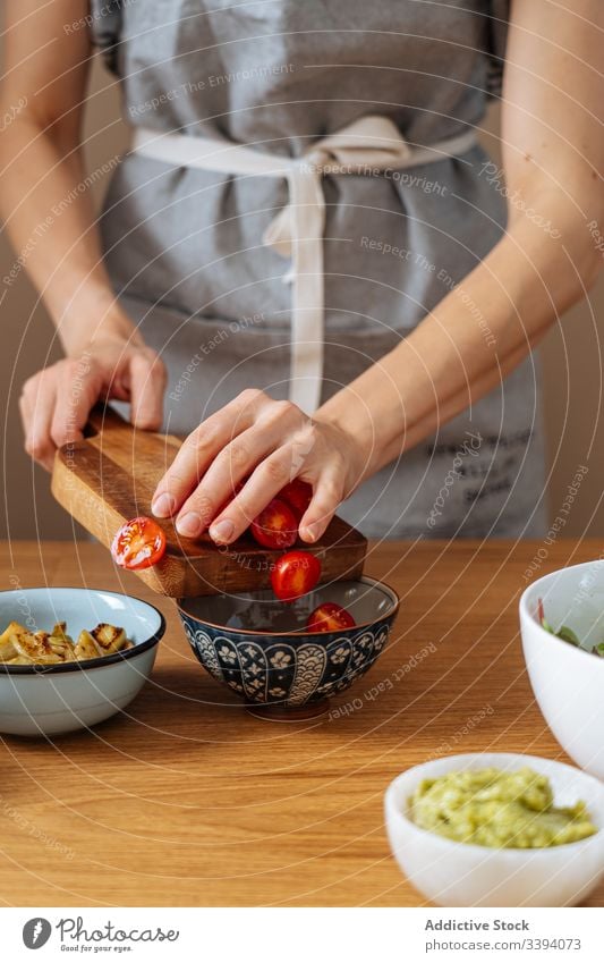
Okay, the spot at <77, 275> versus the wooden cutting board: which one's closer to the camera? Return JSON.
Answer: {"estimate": "wooden cutting board"}
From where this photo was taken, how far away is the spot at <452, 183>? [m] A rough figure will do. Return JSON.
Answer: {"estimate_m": 1.39}
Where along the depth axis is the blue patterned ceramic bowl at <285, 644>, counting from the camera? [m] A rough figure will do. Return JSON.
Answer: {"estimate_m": 0.95}
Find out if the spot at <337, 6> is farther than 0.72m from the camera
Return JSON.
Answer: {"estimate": true}
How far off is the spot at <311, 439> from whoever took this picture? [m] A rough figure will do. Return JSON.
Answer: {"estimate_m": 1.08}
